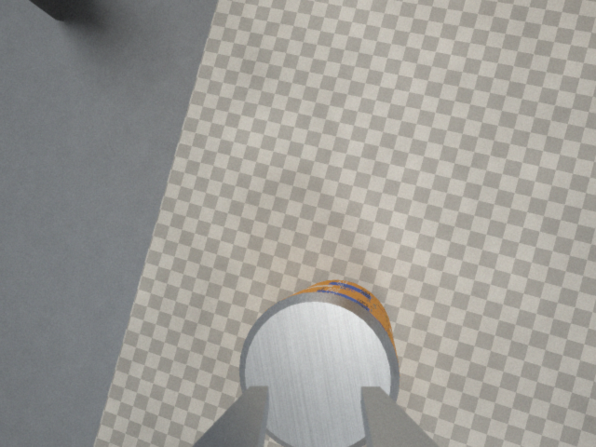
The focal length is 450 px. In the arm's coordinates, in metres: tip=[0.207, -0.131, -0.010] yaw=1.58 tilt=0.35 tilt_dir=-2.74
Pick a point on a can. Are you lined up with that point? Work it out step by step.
Can: pixel (320, 363)
Where the gripper would land: (340, 337)
Offset right in the image ≈ -0.008 m
Offset up in the image ≈ -0.013 m
Image right, in the arm's axes = (cos(yaw), sin(yaw)) = (cos(1.58), sin(1.58)) = (-0.009, 1.000)
Image up, in the arm's axes = (-sin(yaw), cos(yaw)) = (-1.000, -0.009)
Move = offset right × image right + offset up × image up = -0.008 × (-0.009, 1.000) + (-0.013) × (-1.000, -0.009) = (0.013, -0.008) m
Goal = tip + move = (0.207, -0.131) + (0.013, -0.008) = (0.220, -0.139) m
Distance to move = √(0.013² + (-0.008)²) = 0.015 m
Lined up (within 0.02 m)? 0.015 < 0.02, so yes
